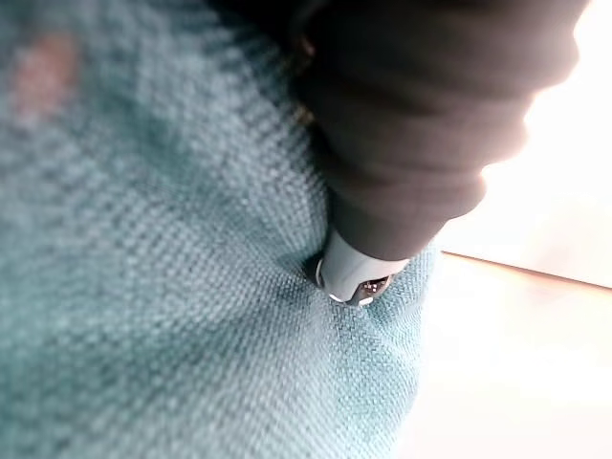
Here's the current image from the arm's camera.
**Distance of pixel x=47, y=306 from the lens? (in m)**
Its depth is about 0.058 metres.

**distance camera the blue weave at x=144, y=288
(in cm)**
7.0 centimetres from the camera.

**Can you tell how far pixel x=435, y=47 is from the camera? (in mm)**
It's roughly 56 millimetres from the lens.

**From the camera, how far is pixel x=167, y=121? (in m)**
Roughly 0.066 metres.

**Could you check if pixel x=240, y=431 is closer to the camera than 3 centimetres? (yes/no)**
no

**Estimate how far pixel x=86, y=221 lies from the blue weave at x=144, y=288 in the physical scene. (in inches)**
Best guess: 0.8 inches.

